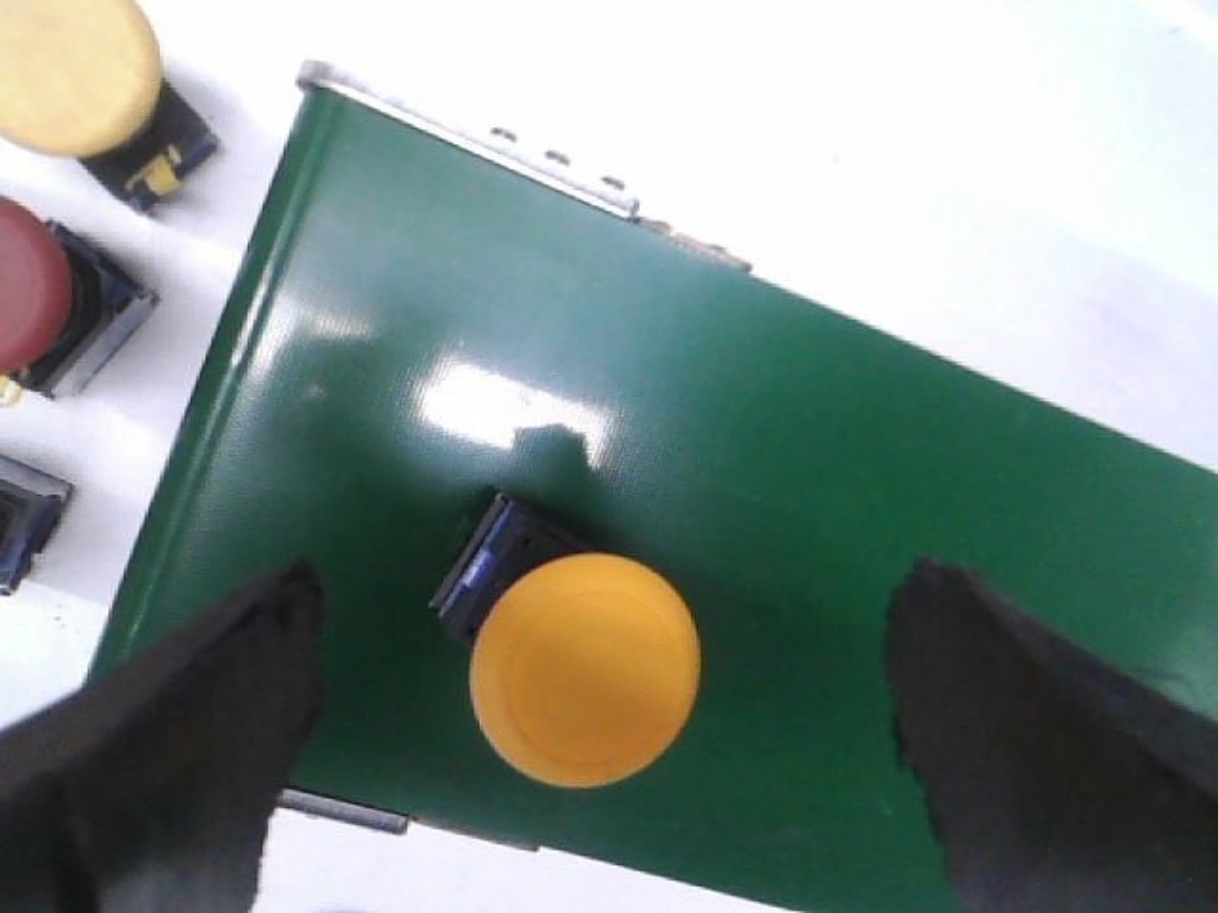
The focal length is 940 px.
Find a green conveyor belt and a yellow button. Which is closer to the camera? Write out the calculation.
Green conveyor belt: at (800, 457), depth ≈ 24.0 cm
Yellow button: at (585, 668), depth ≈ 16.3 cm
Depths: 16.3 < 24.0
Closer: yellow button
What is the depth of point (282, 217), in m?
0.210
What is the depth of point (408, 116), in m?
0.210
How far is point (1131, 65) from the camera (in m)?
0.339
